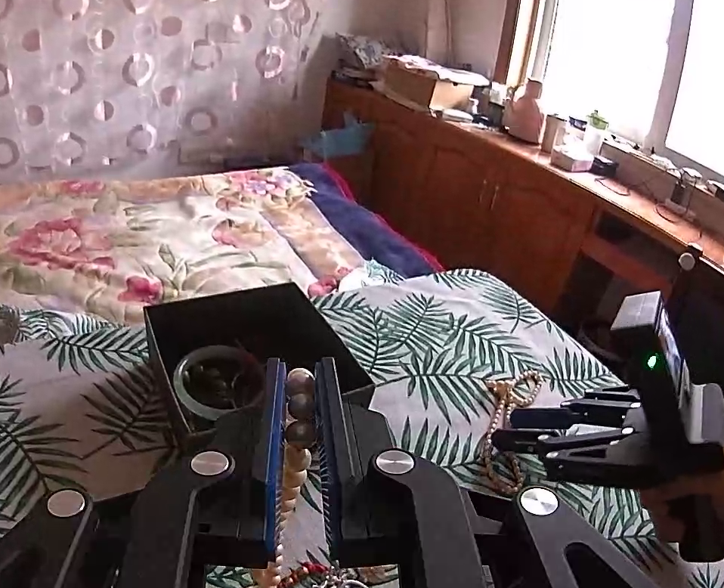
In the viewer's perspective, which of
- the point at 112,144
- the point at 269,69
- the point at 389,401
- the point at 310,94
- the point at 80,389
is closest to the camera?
the point at 80,389

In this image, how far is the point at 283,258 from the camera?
1099 millimetres

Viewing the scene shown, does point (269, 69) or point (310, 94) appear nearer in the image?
point (269, 69)

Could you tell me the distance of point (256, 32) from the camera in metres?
1.856

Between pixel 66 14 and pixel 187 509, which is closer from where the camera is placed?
pixel 187 509

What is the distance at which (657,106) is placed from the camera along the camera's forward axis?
143.0cm

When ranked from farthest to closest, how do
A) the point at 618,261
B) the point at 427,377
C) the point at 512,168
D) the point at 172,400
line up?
the point at 512,168 > the point at 618,261 > the point at 427,377 > the point at 172,400

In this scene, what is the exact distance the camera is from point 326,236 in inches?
48.87

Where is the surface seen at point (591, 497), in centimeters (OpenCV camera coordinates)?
(19.1, 16.7, 32.1)

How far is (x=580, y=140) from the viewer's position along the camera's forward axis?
1.547m

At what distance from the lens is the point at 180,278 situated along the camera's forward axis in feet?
3.073

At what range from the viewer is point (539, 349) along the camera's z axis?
0.475 meters

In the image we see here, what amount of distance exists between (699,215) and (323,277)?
1.310 meters

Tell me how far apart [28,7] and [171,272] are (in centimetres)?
142.8

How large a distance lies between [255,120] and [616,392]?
2.110m

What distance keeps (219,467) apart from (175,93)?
2138 millimetres

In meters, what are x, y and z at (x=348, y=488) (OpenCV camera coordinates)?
(-0.002, 0.035, 0.078)

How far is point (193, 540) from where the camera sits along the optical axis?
2.57 inches

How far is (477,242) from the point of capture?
67.06 inches

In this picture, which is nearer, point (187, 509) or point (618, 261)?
point (187, 509)

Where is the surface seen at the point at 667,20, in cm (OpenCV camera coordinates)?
(125.4, -101.5, 129.4)

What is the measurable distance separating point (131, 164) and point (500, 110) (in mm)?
1680

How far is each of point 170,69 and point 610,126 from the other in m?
1.915
